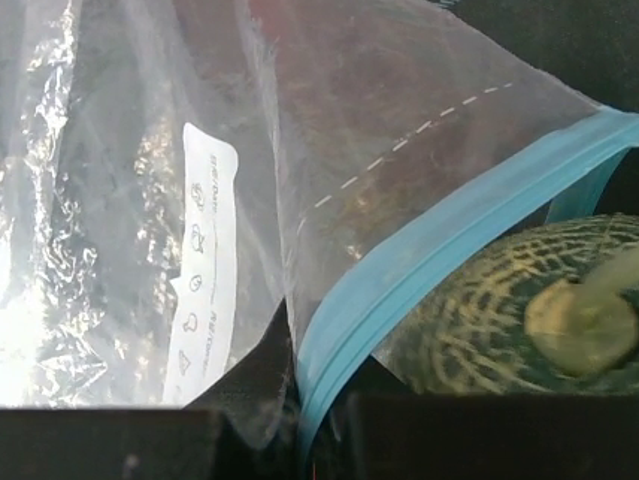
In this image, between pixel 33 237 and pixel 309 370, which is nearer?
pixel 309 370

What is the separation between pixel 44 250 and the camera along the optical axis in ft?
0.944

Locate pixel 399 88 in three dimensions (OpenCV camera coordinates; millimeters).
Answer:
(27, -51, 198)

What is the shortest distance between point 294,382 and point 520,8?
14.7cm

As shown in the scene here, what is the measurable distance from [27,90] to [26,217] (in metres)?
0.062

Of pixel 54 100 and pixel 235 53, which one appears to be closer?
pixel 235 53

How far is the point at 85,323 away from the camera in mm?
290

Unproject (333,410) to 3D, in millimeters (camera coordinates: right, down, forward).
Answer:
(2, 23, 79)

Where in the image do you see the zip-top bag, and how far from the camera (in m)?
(145, 177), 0.256 m

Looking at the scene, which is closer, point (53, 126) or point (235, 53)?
point (235, 53)

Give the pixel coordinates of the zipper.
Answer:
(472, 214)

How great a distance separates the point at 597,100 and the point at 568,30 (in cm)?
2.4

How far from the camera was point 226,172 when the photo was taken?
235 mm

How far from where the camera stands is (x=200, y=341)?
26.3 centimetres

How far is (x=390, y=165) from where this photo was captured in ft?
0.635

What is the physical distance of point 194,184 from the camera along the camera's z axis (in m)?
0.243

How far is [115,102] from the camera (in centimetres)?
25.3

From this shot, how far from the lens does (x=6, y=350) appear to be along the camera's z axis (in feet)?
1.048

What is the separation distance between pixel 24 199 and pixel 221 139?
0.119 m
